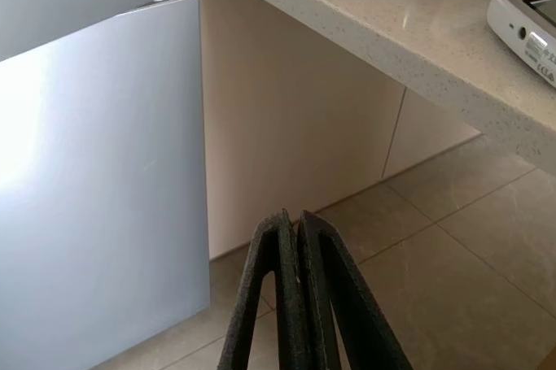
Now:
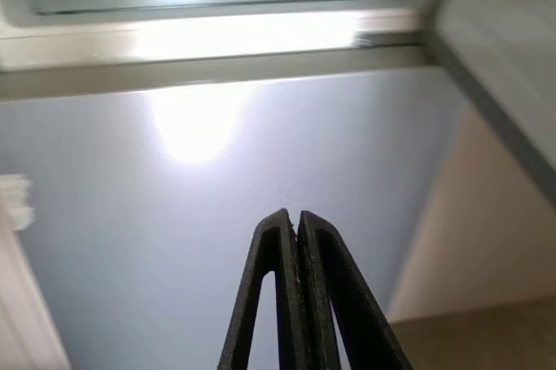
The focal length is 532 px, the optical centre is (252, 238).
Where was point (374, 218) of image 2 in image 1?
[161, 154]
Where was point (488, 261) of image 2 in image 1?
[282, 178]
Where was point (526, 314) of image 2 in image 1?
[332, 218]
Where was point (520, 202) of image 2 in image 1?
[289, 118]
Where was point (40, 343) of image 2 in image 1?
out of view
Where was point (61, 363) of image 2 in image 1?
out of view
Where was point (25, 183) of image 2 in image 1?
out of view
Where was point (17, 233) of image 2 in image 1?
out of view
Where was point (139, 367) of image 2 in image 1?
out of view
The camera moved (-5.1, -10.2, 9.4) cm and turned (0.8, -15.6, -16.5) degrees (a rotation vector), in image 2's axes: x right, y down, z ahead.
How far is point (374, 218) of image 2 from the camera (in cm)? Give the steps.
Same point in image 1: (161, 154)
Lens distortion: small
Without the rotation = (161, 154) rotated by (-0.8, 15.6, 16.5) degrees = (331, 160)
Shift in y = 160 - 218 = -58 px
Pixels from centre = 160 - 238 = -78 px
Depth = (focal length · move down - pixels from centre · move ahead) / shift = (532 · (-10.2) - (-78) · 9.4) / (-58) = (-5426.4 - (-733.2)) / (-58) = -4693.2 / (-58) = 80.9 cm
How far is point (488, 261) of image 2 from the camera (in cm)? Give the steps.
Same point in image 1: (282, 178)
Lens distortion: small
Without the rotation = (282, 178) rotated by (-0.8, 15.6, 16.5) degrees = (447, 215)
Shift in y = 215 - 261 = -46 px
Pixels from centre = 215 - 238 = -23 px
Depth = (focal length · move down - pixels from centre · move ahead) / shift = (532 · (-10.2) - (-23) · 9.4) / (-46) = (-5426.4 - (-216.2)) / (-46) = -5210.2 / (-46) = 113.3 cm
